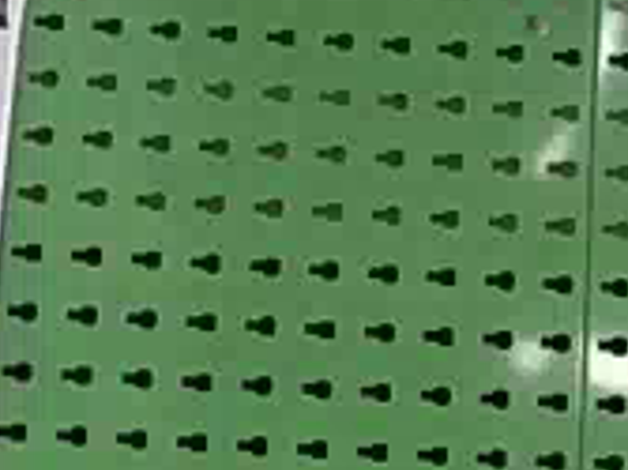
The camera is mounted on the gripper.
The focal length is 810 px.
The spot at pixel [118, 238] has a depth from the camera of 701 millimeters.
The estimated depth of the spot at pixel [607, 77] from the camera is 707 millimeters.
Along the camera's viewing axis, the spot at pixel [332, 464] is 670 millimeters out.
